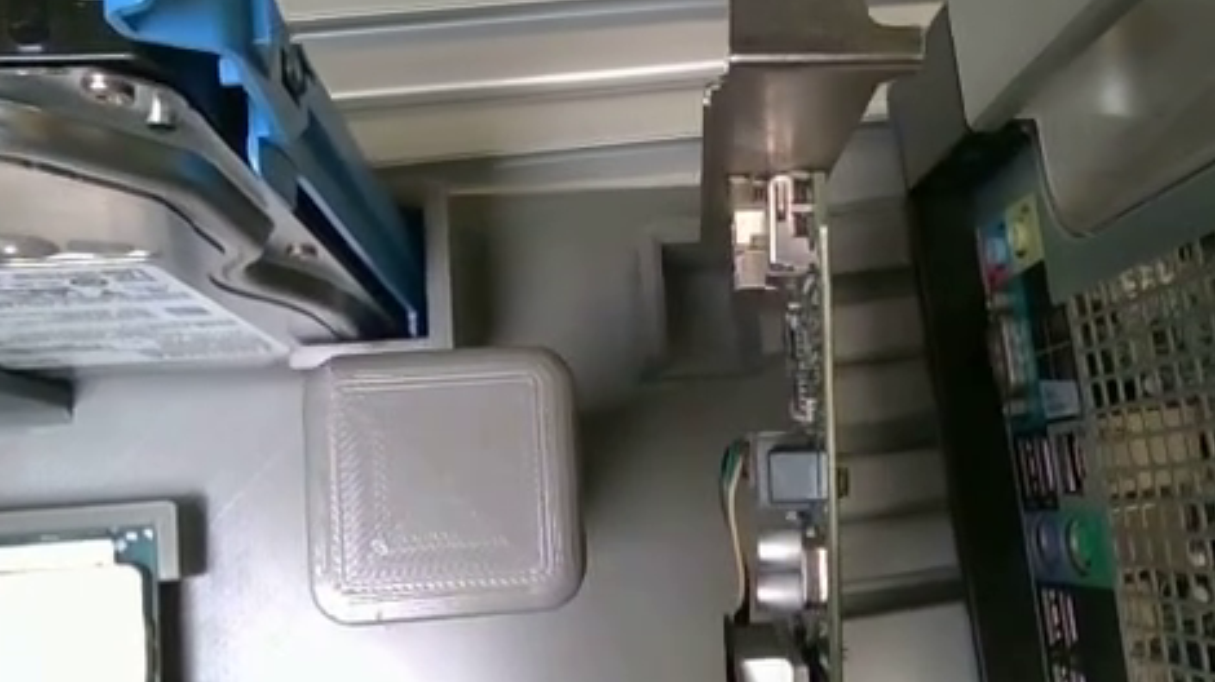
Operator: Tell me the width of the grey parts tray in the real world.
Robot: 2.9 cm
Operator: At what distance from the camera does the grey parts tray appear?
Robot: 11.0 cm
